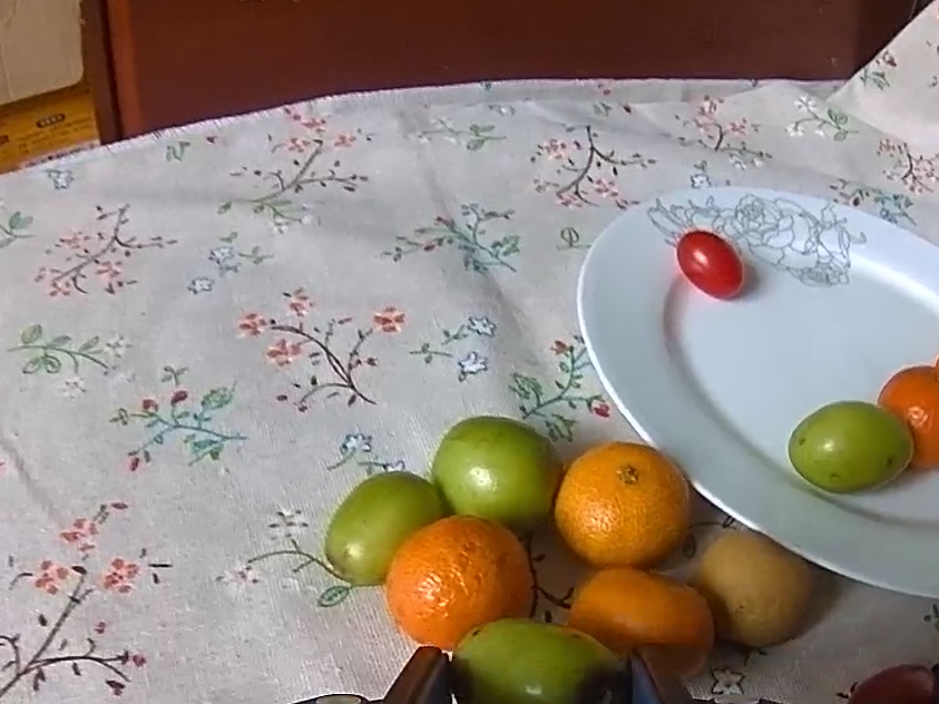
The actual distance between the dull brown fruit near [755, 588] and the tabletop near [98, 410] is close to 19.6 cm.
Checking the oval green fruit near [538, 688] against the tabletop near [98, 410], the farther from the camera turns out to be the tabletop.
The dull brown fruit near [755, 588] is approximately 3.2 cm in width.
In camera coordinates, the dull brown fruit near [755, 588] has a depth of 19.3 cm.
